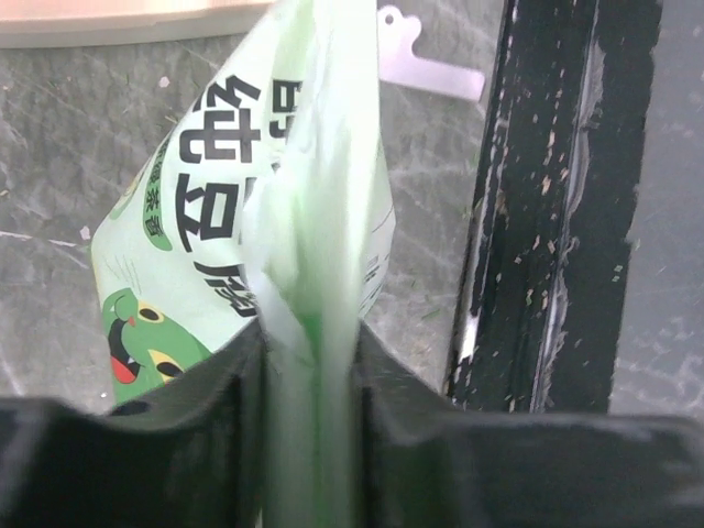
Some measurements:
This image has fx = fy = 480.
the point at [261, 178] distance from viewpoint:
14.7 centimetres
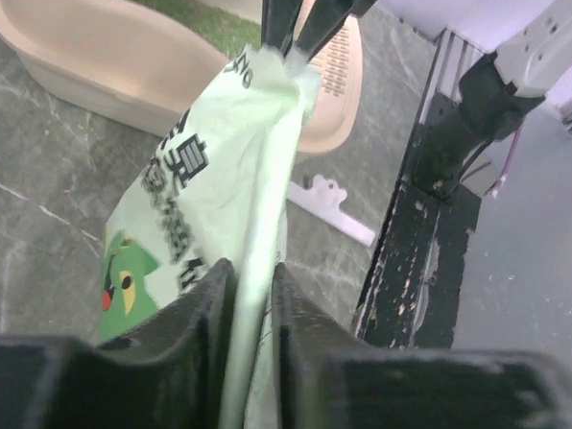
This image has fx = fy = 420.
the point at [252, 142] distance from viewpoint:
16.6 centimetres
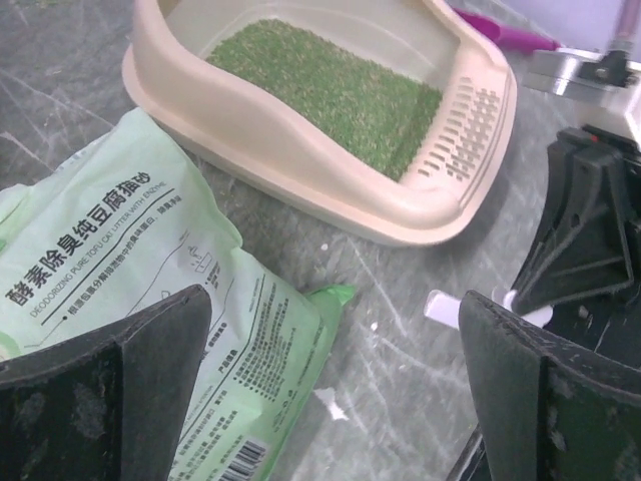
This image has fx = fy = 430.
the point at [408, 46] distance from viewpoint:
51.9 centimetres
